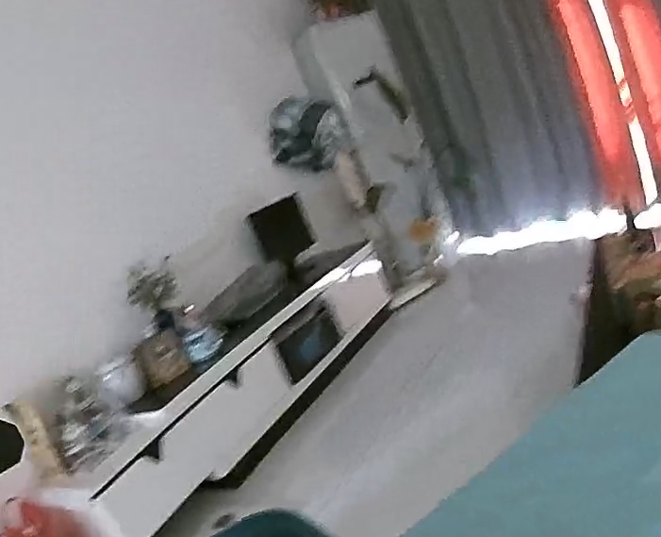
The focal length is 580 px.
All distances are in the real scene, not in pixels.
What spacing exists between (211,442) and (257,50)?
250.0cm

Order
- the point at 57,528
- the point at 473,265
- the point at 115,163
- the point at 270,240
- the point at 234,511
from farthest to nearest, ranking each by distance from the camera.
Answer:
1. the point at 473,265
2. the point at 270,240
3. the point at 115,163
4. the point at 234,511
5. the point at 57,528

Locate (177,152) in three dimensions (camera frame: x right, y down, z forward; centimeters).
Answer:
(-73.1, -58.8, 272.8)

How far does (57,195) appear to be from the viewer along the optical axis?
2115 mm

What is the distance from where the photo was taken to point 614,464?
0.311 m

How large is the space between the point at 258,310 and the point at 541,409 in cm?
133.1

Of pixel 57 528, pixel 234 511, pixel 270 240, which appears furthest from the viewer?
pixel 270 240

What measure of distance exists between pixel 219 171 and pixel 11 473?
71.00 inches

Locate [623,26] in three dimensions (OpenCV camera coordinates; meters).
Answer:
(1.786, -1.678, 3.181)

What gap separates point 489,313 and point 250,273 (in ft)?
3.929

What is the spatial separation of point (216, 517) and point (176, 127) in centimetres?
184.4

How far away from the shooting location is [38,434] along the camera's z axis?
5.414 feet

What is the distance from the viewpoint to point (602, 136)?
347.1cm

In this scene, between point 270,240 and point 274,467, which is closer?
point 274,467

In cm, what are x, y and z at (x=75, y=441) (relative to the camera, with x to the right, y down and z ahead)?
(-84.0, 51.7, 170.2)

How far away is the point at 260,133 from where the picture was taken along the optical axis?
330.6 centimetres

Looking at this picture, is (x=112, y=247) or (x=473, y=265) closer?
(x=112, y=247)

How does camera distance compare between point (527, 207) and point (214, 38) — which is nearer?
point (214, 38)

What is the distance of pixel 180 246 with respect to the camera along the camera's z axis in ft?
8.537

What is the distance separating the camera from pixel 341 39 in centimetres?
365.9

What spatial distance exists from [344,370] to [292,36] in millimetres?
2395

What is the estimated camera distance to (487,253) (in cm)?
394.3

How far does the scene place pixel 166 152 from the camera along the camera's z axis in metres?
2.673
